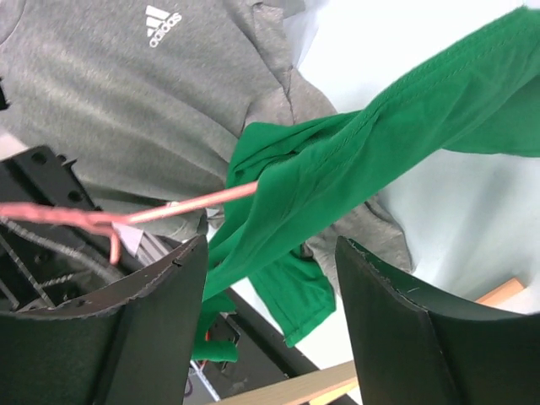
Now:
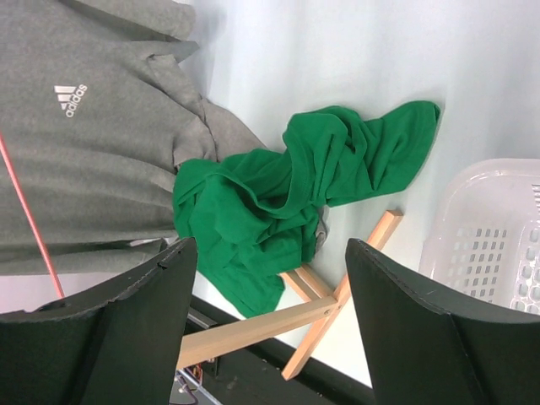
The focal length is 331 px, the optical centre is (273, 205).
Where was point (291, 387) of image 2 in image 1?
out of view
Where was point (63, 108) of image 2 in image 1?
[149, 34]
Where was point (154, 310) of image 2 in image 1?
on the gripper
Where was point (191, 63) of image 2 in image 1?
[287, 24]
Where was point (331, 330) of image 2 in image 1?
hidden
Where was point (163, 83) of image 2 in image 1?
[259, 39]
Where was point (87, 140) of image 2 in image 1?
[163, 79]
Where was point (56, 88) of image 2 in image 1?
[149, 8]
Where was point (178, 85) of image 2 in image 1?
[274, 46]
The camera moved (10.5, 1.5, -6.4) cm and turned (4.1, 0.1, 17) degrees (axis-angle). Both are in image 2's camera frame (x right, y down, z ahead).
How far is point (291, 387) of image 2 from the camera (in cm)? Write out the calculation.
In image 1: out of view, so can't triangulate
Estimated depth ≈ 46.4 cm
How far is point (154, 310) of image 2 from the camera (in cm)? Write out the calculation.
In image 1: it moves with the camera, so can't triangulate
Estimated depth ≈ 9.7 cm
